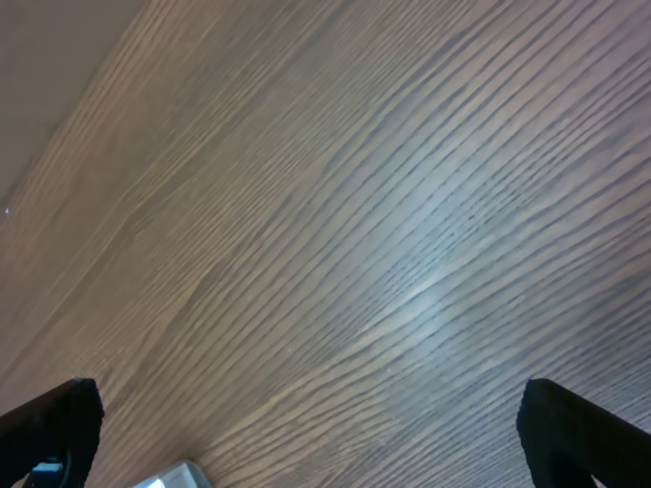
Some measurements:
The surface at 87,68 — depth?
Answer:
It's roughly 43.3 centimetres from the lens.
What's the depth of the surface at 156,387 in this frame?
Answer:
It's about 40.9 centimetres away.
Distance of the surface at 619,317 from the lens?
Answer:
It's about 27.0 centimetres away.
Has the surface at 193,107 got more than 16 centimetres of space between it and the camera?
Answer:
yes
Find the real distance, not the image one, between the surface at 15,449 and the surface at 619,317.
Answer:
About 30.3 centimetres, straight-line.
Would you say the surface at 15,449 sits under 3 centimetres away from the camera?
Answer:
no
